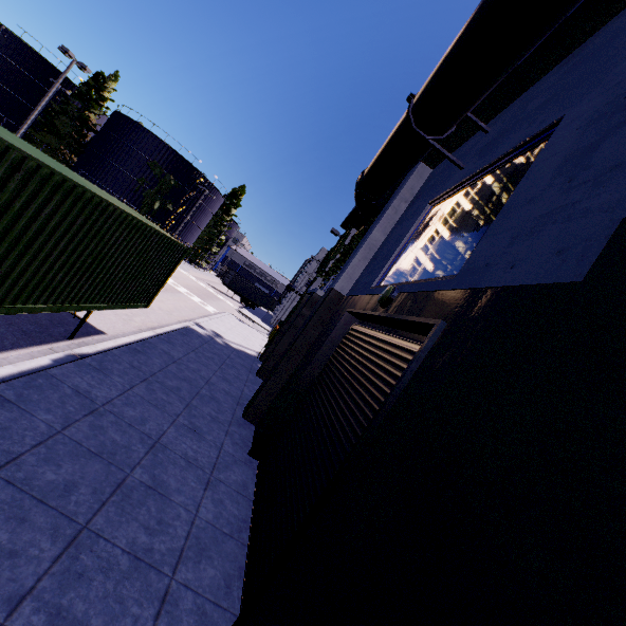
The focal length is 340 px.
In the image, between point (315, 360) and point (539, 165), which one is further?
point (315, 360)

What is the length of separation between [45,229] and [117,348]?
507cm

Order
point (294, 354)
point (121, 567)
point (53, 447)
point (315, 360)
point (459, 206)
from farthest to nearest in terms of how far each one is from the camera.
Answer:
1. point (294, 354)
2. point (315, 360)
3. point (459, 206)
4. point (53, 447)
5. point (121, 567)

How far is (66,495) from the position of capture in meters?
4.40

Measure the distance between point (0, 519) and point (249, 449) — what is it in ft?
18.5

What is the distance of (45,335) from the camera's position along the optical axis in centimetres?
811

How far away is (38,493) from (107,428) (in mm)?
1909

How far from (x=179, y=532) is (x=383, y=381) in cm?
372

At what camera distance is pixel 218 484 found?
6.68 m

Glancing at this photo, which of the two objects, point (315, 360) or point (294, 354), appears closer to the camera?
point (315, 360)

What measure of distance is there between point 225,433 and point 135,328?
624 cm

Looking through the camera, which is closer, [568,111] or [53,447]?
[568,111]

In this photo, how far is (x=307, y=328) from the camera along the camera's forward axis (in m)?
10.6

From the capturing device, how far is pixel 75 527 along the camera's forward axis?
411 cm

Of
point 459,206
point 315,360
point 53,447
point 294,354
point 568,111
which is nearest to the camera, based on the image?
point 568,111

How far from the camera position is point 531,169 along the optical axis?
4258 millimetres

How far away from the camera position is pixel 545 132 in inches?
186

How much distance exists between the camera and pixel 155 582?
13.6ft

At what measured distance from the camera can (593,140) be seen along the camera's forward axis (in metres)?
3.39

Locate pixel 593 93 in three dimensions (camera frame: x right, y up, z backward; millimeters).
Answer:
(3374, 2643, -4016)

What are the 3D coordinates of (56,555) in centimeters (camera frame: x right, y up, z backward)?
(-276, -261, -370)

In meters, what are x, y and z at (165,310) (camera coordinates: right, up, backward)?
(-7.90, 0.16, -18.06)

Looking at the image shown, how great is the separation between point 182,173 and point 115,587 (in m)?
49.4
